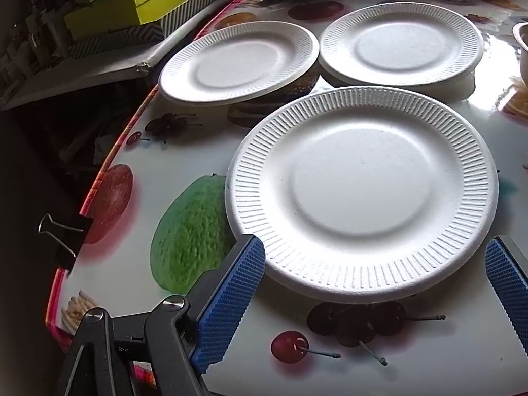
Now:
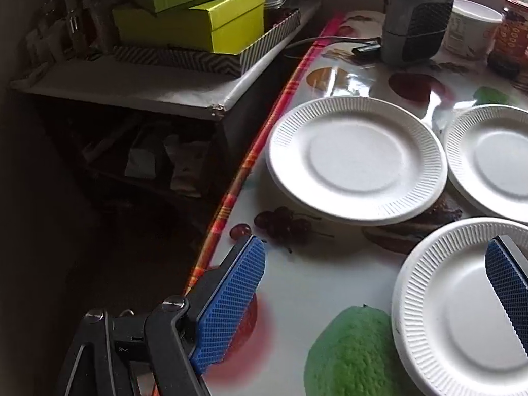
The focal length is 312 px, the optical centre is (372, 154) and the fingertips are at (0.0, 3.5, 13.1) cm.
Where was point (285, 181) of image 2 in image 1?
[170, 93]
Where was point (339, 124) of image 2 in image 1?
[228, 46]
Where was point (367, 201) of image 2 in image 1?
[236, 91]
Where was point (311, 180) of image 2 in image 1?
[192, 89]
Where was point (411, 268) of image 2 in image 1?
[252, 137]
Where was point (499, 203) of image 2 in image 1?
[377, 77]
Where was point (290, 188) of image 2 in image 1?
[173, 96]
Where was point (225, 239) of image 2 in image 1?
[123, 147]
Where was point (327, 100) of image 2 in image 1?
[221, 31]
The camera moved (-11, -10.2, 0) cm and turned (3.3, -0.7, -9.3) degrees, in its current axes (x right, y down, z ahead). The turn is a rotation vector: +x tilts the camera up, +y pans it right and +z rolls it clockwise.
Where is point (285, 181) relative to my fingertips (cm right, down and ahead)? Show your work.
Same point in image 1: (170, 93)
Lens distortion: too large to triangulate
Depth ≈ 25.5 cm
Right of the camera ≈ -7.3 cm
Down from the camera ≈ 2.3 cm
From the fingertips = (right, down, depth) - fingertips = (-7.3, 2.3, 25.5) - (0.0, 3.5, 13.1) = (-7.3, -1.2, 12.4) cm
Between the fingers? no
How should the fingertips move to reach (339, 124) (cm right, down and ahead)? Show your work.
Same point in image 1: (228, 46)
Lens distortion: too large to triangulate
Depth ≈ 33.8 cm
Right of the camera = (x - centre x) × depth / focal length = (339 - 372) × 33.8 / 312 = -3.6 cm
Down from the camera = (y - centre y) × depth / focal length = (124 - 154) × 33.8 / 312 = -3.2 cm
From the fingertips = (right, down, depth) - fingertips = (-3.6, -3.2, 33.8) - (0.0, 3.5, 13.1) = (-3.6, -6.7, 20.7) cm
Between the fingers? no
